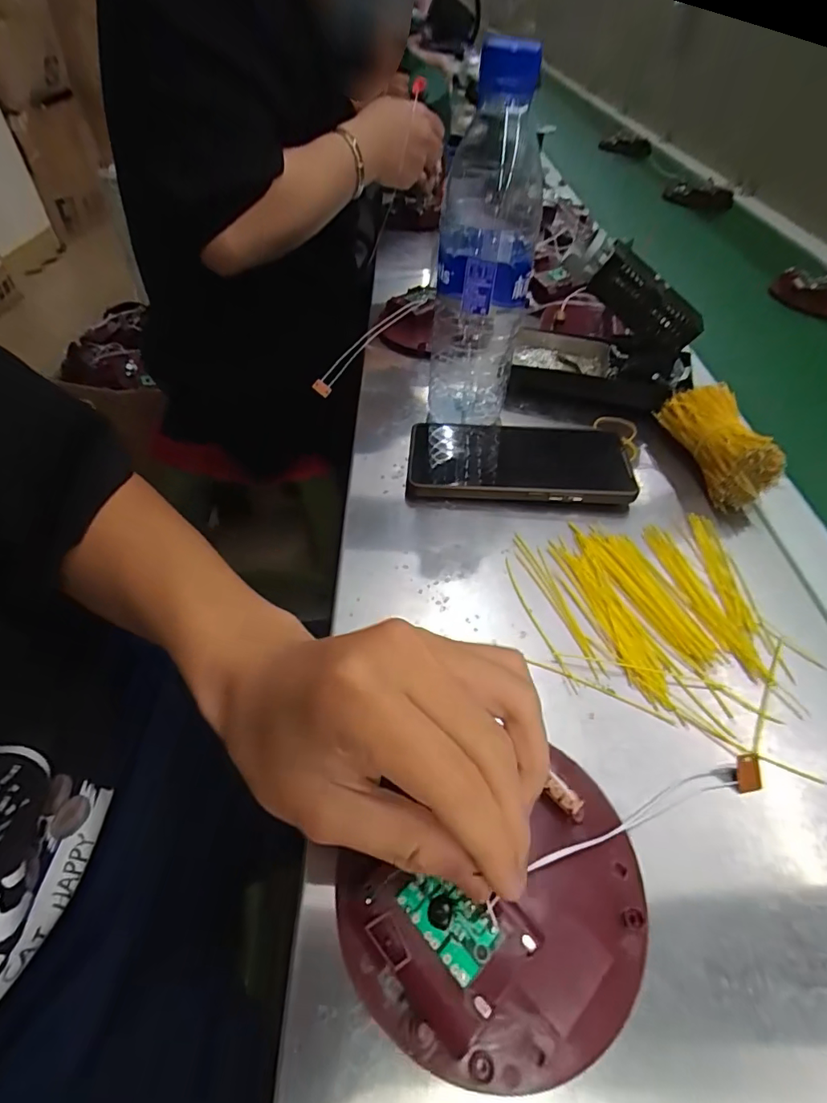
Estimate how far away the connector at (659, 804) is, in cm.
21.0
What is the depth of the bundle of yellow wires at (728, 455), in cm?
36.7
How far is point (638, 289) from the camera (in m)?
0.37
